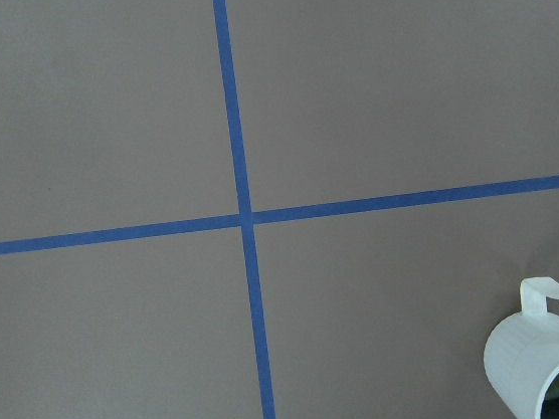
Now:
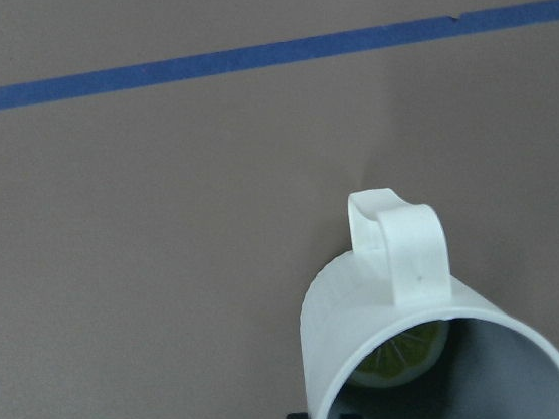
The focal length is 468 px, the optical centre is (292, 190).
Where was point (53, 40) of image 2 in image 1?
[346, 179]
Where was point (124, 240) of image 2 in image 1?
[376, 297]
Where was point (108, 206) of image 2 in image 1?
[369, 276]
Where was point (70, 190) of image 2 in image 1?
[348, 265]
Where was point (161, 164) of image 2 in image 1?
[402, 253]
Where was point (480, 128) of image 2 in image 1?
out of view
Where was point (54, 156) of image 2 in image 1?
[340, 245]
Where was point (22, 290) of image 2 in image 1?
[313, 324]
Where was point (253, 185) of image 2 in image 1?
[457, 268]
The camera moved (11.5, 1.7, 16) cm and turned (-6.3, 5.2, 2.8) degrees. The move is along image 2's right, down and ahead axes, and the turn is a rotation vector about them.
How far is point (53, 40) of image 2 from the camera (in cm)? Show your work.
Match in image 1: (346, 179)
Lens distortion: small
With the camera's turn undone = (346, 179) rotated by (6.3, -5.2, -2.8) degrees = (302, 126)
Shift in x = 302 − 53 = 249 px
Pixels from centre = 302 − 292 = 10 px
Depth = (focal length × move right − pixels from centre × move ahead) / shift = (468 × 11.5 − 10 × 16) / 249 = (5382 − 160) / 249 = 5222 / 249 = 21.0 cm
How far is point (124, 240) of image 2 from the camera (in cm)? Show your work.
Match in image 1: (376, 297)
Lens distortion: small
With the camera's turn undone = (376, 297) rotated by (6.3, -5.2, -2.8) degrees = (335, 240)
Shift in x = 335 − 124 = 211 px
Pixels from centre = 335 − 292 = 43 px
Depth = (focal length × move right − pixels from centre × move ahead) / shift = (468 × 11.5 − 43 × 16) / 211 = (5382 − 688) / 211 = 4694 / 211 = 22.2 cm
